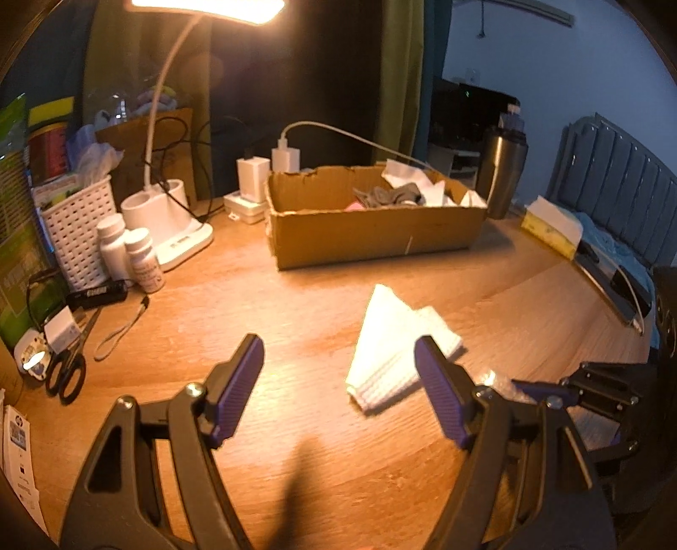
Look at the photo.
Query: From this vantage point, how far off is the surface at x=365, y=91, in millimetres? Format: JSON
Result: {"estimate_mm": 819}
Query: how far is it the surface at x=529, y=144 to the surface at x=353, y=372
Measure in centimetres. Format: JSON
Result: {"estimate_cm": 216.9}
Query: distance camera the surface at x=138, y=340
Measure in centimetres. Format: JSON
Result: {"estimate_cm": 17.4}
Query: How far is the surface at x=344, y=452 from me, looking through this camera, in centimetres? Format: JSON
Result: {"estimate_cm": 13.1}
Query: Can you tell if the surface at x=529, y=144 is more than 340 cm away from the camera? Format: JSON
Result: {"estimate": false}
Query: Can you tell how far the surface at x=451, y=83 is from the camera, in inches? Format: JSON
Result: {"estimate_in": 47.3}
